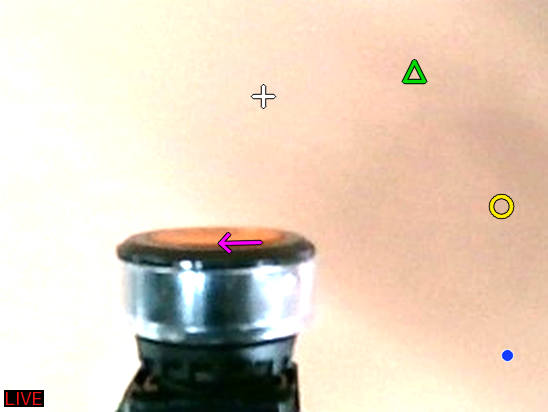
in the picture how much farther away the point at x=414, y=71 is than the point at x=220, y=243 207 mm
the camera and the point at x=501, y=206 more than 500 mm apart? no
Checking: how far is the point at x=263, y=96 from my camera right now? 379 mm
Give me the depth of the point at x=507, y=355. 387 mm
